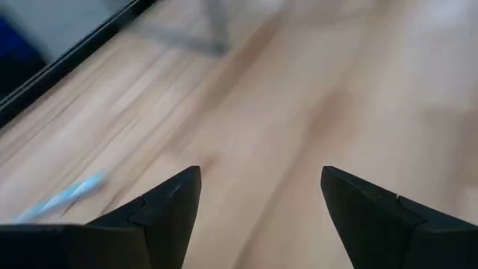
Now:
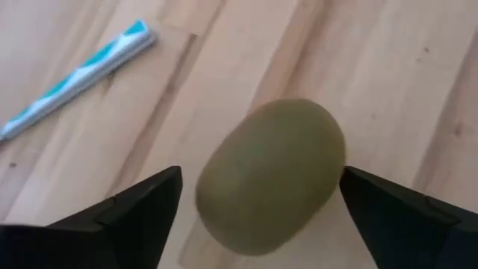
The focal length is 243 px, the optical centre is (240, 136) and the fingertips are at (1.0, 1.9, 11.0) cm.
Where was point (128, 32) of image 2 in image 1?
[90, 179]
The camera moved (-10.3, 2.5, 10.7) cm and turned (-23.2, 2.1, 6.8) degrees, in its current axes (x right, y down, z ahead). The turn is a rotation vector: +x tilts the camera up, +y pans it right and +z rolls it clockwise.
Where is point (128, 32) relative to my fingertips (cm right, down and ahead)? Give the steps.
Same point in image 1: (90, 179)
Lens distortion: small
Without the rotation = (90, 179) rotated by (23.2, -2.1, -6.8) degrees = (78, 98)
Disparity in y = 98 − 32 = 66 px
Pixels from centre = 98 − 136 = -38 px
Depth = (focal length × move down − pixels from centre × move ahead) ÷ disparity = (243 × 2.5 − (-38) × 10.7) ÷ 66 = (607.5 − (-406.6)) ÷ 66 = 1014.1 ÷ 66 = 15.4 cm
Right of the camera = (x − centre x) × depth ÷ focal length = (128 − 240) × 15.4 ÷ 243 = -7.1 cm
Down from the camera = (y − centre y) × depth ÷ focal length = (32 − 136) × 15.4 ÷ 243 = -6.6 cm
From the fingertips = (right, down, depth) − fingertips = (-7.1, -6.6, 15.4) − (1.0, 1.9, 11.0) = (-8.1, -8.5, 4.4) cm
Would closing now pinch that exact spot? no
